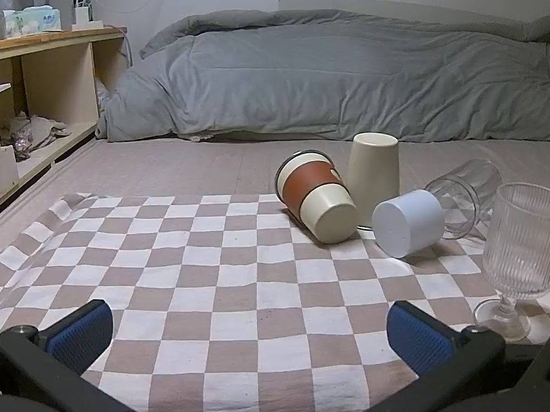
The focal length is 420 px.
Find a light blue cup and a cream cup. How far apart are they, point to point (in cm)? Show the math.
Light blue cup: at (408, 223), depth ≈ 39.9 cm
Cream cup: at (374, 170), depth ≈ 47.4 cm
Difference in the image plane ≈ 6.1 cm
Depth difference = 47.4 - 39.9 = 7.5 cm
Total distance = √(difference in the image plane² + depth difference²) = √(6.1² + 7.5²) = 9.7 cm
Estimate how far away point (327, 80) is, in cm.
111.4
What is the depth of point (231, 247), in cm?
46.5
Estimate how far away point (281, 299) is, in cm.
37.6
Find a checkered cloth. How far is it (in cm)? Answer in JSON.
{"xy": [196, 279], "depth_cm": 41.1}
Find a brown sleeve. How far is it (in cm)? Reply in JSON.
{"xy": [311, 175], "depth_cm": 48.0}
